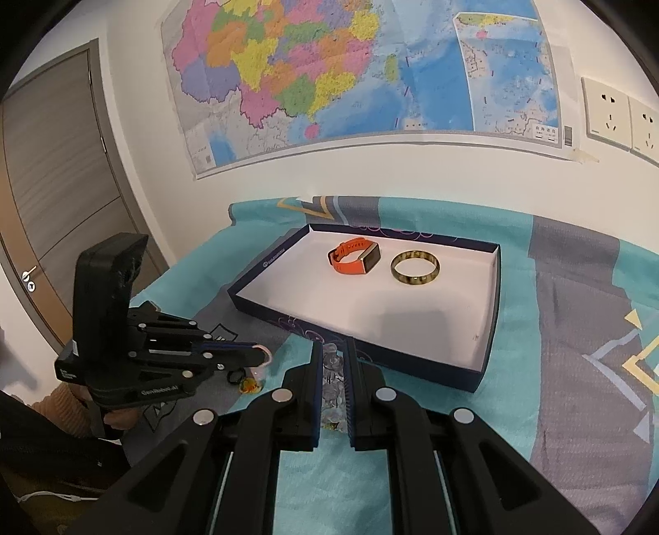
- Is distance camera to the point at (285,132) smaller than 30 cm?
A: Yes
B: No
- B
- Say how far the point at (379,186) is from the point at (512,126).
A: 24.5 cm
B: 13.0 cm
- A
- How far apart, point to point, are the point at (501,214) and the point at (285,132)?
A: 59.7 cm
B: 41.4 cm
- B
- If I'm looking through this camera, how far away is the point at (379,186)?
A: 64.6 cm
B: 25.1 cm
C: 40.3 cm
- C
